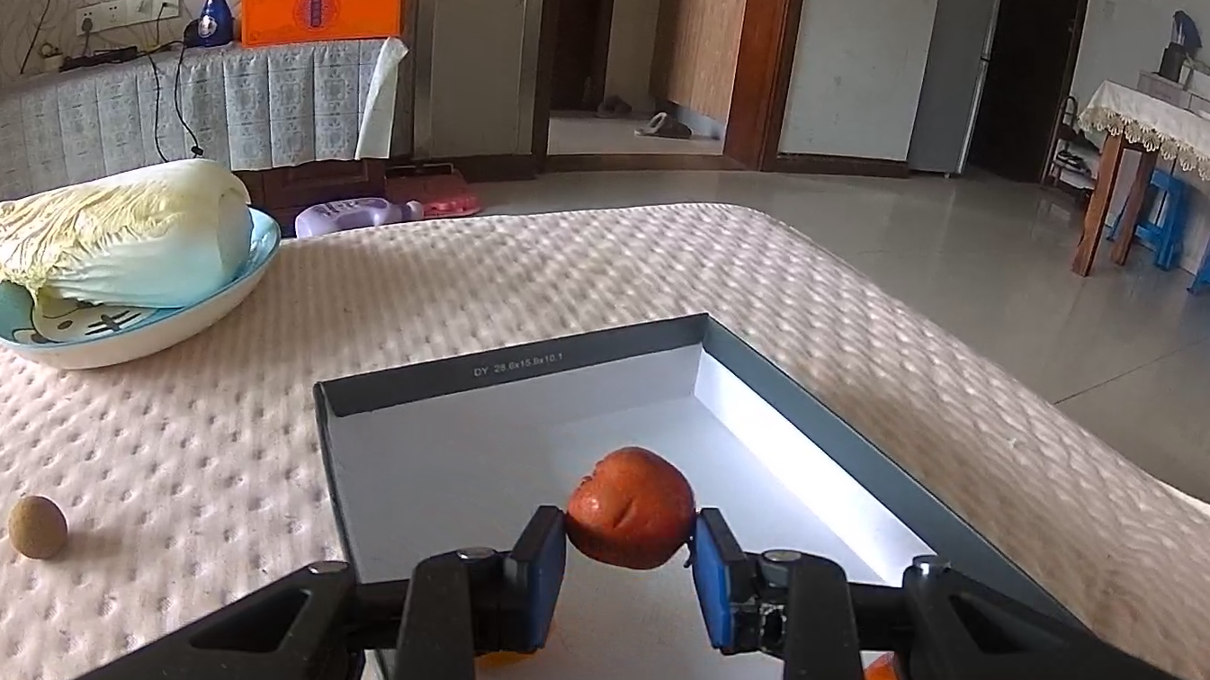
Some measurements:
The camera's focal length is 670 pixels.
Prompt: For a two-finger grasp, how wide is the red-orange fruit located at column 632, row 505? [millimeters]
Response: approximately 28 mm

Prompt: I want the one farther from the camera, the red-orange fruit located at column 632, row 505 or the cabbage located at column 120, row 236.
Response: the cabbage

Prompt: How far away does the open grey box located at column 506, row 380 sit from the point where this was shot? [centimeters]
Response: approximately 26.2 cm

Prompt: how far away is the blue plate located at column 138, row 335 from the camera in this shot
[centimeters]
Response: approximately 26.4 cm

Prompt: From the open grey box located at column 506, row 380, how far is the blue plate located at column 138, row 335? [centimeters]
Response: approximately 19.3 cm

